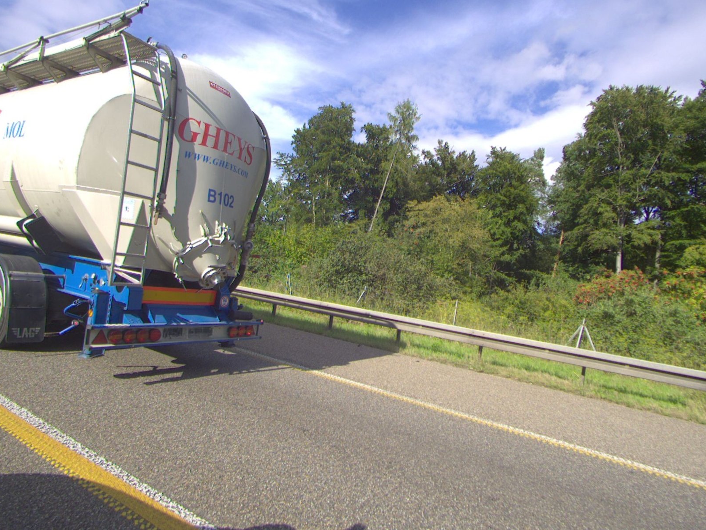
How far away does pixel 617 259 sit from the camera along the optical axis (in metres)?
51.8

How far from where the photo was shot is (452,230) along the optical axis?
115 feet

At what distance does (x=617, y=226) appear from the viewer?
44441 millimetres

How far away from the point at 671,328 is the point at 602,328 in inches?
76.6

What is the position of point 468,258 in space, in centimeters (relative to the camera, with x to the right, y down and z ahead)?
(970, -49, 3624)

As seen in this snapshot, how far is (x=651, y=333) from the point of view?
13668 mm

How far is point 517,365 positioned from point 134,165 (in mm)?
8467

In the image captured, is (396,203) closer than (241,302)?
No

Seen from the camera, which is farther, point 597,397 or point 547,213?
point 547,213

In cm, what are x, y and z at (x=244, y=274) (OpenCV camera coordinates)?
(-149, 12, 602)

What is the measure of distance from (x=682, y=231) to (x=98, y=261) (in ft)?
211

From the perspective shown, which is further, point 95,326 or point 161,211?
point 95,326

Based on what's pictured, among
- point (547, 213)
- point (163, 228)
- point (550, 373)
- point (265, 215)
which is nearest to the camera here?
point (163, 228)

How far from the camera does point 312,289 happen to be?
20.8 metres

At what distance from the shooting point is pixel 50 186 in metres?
5.13

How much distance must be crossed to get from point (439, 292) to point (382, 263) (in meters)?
2.86

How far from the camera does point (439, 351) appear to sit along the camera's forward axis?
1017cm

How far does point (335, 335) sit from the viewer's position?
1041cm

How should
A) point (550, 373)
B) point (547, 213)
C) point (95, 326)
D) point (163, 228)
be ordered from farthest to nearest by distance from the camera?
point (547, 213)
point (550, 373)
point (95, 326)
point (163, 228)

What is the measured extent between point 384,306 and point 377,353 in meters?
9.01

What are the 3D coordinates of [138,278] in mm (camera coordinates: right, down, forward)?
(-2328, 145, 4787)

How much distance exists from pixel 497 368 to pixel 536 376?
2.85 ft

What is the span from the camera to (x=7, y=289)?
5.45 meters
